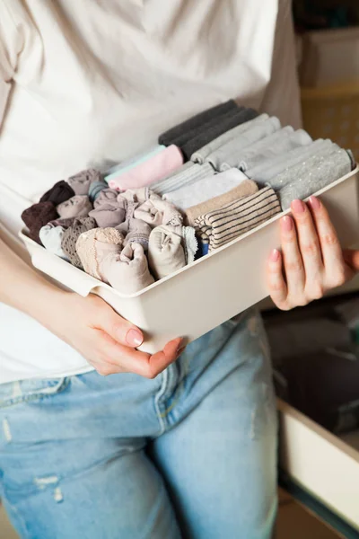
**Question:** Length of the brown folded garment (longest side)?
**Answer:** 0.096 m

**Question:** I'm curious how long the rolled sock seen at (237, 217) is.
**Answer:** 0.103 m

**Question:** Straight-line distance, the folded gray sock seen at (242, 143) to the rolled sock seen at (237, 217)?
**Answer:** 0.165 m

